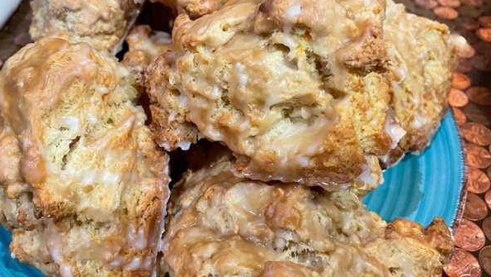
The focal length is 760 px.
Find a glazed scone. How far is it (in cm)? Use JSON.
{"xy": [290, 256], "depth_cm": 30.3}
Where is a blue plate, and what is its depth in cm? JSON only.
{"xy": [380, 201], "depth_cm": 37.2}
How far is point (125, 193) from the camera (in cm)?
32.4
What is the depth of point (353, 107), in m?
0.300
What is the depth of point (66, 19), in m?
0.384
